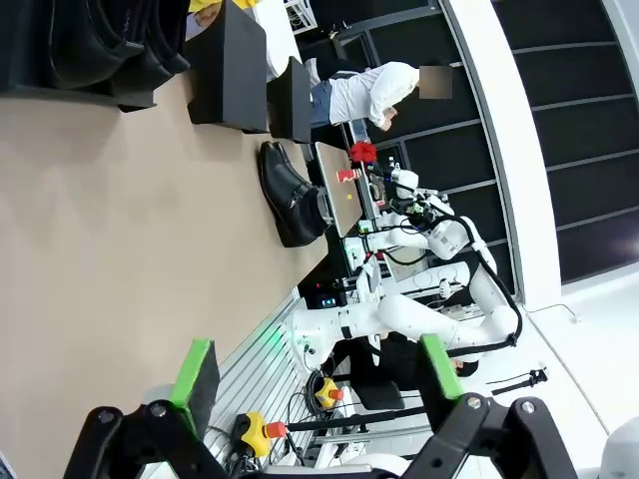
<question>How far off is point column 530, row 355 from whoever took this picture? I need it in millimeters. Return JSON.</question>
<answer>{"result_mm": 2979}</answer>
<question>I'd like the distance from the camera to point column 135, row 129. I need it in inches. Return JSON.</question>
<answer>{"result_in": 17.2}</answer>
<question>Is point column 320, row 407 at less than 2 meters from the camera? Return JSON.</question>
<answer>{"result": true}</answer>
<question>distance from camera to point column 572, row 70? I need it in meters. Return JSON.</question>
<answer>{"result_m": 3.102}</answer>
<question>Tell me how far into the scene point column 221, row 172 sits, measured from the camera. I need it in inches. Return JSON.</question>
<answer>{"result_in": 26.1}</answer>
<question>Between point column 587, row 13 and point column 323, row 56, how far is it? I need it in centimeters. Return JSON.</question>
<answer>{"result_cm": 345.6}</answer>
